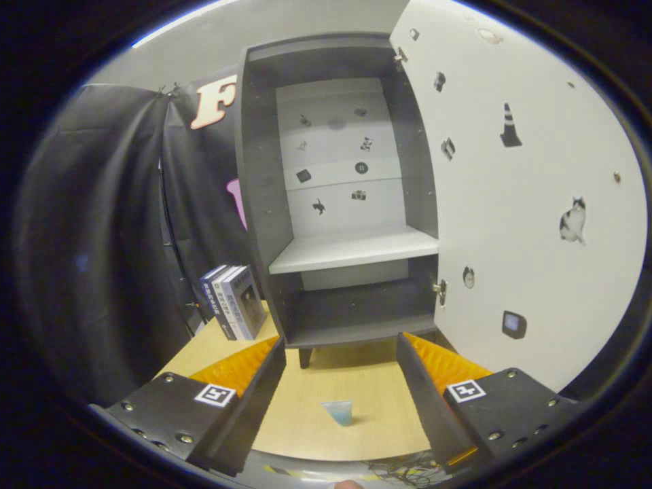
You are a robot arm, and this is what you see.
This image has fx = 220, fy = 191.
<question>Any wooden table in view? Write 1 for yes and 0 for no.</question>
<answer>1</answer>
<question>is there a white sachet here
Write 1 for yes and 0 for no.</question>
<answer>0</answer>
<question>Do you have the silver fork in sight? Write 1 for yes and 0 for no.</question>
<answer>0</answer>
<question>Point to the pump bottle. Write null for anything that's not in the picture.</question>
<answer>null</answer>
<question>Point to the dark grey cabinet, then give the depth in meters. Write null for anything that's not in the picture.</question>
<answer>x=337, y=204, 0.655 m</answer>
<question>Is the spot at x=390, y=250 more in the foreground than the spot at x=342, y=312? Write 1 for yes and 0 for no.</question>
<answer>1</answer>
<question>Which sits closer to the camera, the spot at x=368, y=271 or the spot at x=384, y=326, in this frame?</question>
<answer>Of the spot at x=368, y=271 and the spot at x=384, y=326, the camera is closer to the spot at x=384, y=326.</answer>
